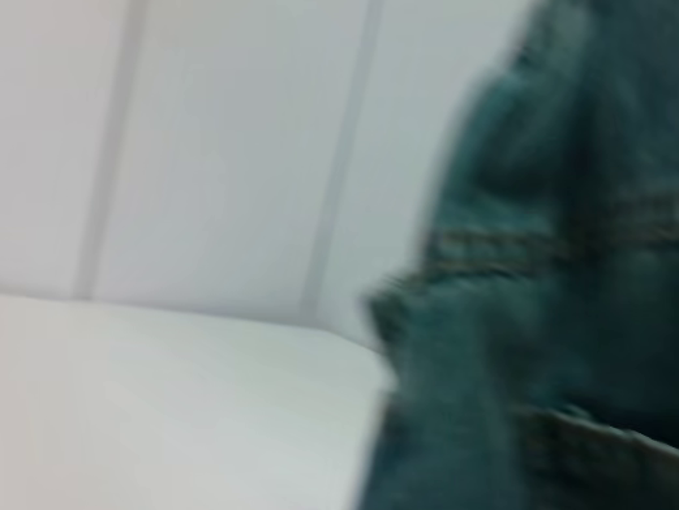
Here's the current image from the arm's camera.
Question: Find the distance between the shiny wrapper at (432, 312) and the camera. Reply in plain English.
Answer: I can't find the shiny wrapper in this picture.

